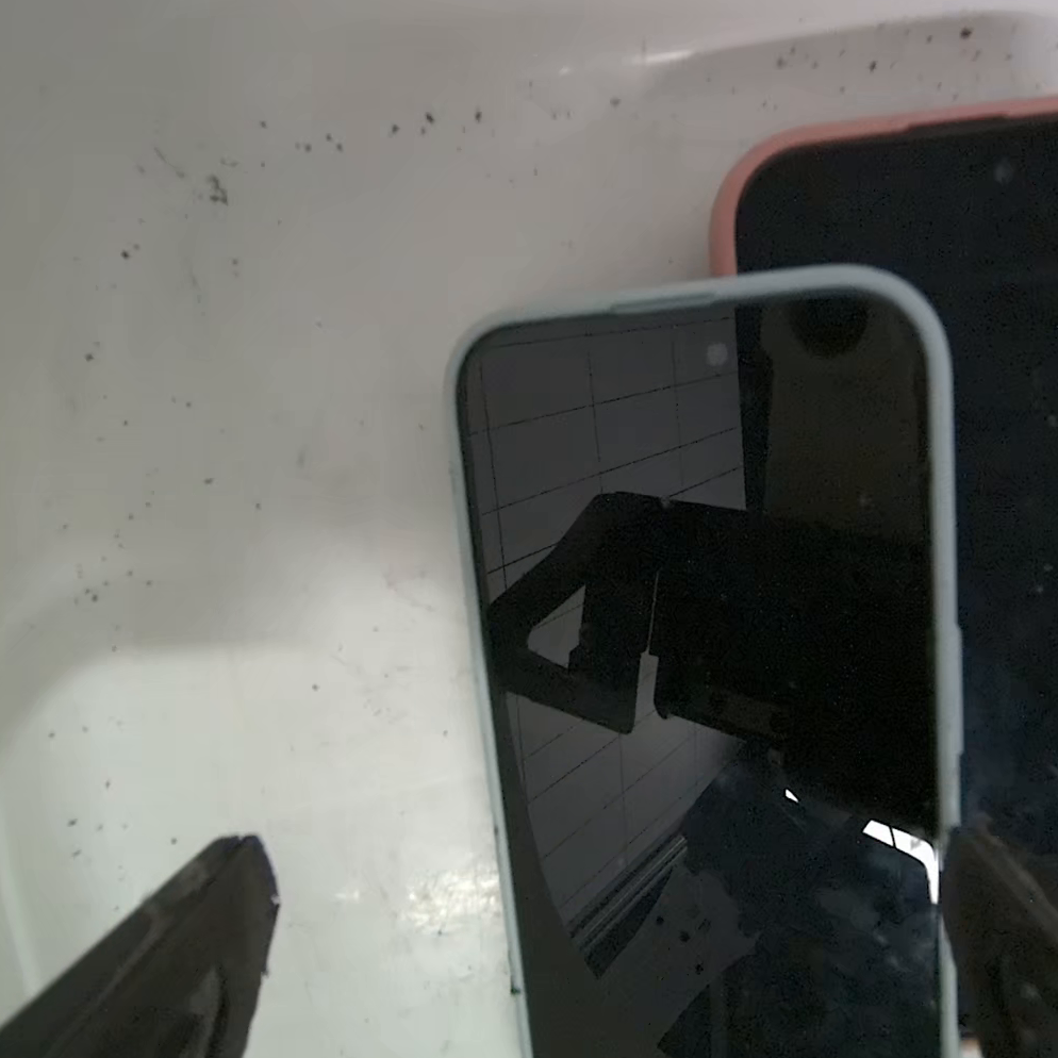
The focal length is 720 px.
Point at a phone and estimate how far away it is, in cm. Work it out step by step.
Location: (703, 467)
Edges: (479, 690), (961, 674)
Span in pixels = √((961 − 479)² + (690 − 674)²) = 482 px
True span ≈ 7.4 cm
Depth = focal length × true span / span in pixels = 720 × 7.4 / 482 = 11.1 cm
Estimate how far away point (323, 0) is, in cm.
11.1
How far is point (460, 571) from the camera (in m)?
0.127
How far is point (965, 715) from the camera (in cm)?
11.4
